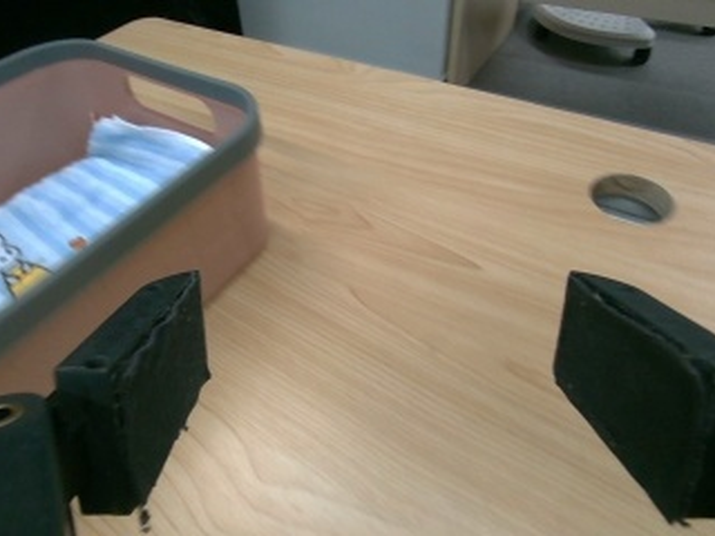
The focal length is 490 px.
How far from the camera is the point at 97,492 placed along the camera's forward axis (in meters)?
0.064

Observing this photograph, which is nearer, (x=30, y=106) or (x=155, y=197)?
(x=155, y=197)

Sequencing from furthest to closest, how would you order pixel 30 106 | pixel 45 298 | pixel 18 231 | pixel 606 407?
pixel 30 106 → pixel 18 231 → pixel 45 298 → pixel 606 407

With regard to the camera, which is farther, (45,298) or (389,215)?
(389,215)

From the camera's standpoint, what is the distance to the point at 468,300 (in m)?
0.265

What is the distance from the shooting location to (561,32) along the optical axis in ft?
5.293

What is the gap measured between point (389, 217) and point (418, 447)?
0.148 m

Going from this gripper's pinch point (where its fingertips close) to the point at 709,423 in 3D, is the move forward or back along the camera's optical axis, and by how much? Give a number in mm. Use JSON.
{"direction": "back", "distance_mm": 49}

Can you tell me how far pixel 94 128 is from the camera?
32.3 cm

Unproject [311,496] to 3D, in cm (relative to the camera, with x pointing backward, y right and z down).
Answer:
(-20.0, -1.9, 9.5)

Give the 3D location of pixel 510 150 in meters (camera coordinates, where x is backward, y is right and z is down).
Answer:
(-0.353, 0.110, -0.084)

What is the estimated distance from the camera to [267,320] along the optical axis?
26.0 cm

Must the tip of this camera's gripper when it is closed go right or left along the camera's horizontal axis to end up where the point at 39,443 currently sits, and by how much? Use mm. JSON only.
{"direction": "left", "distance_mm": 41}

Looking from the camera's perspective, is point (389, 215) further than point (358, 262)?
Yes

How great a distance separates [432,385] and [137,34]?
1.670 ft

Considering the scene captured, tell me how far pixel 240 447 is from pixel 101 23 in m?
1.638

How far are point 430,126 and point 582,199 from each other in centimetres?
12.7

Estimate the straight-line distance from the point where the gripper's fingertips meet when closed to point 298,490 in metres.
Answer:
0.127

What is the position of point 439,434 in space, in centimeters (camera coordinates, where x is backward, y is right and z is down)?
(-21.6, 3.6, 7.4)

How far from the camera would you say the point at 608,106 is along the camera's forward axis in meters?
1.424

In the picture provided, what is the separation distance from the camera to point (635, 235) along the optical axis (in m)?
0.292

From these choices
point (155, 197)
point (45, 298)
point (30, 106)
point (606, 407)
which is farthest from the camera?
point (30, 106)

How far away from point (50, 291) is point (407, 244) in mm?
190

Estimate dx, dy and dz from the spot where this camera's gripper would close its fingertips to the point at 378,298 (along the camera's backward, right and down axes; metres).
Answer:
(-0.156, 0.007, 0.008)

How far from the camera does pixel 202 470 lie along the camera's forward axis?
0.684 feet

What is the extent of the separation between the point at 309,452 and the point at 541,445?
10.1 centimetres

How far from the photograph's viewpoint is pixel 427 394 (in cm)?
22.9
